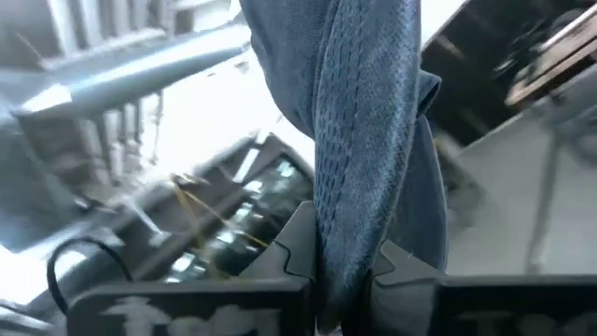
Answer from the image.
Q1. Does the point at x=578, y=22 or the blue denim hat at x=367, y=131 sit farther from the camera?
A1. the point at x=578, y=22

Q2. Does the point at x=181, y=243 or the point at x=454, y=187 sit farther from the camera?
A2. the point at x=181, y=243

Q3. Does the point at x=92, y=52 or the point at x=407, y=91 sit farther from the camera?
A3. the point at x=92, y=52

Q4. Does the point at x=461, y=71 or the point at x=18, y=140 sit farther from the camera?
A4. the point at x=461, y=71

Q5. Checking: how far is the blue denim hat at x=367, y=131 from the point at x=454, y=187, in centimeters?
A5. Just about 401 cm.

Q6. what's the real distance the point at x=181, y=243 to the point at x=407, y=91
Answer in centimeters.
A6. Around 498 cm.

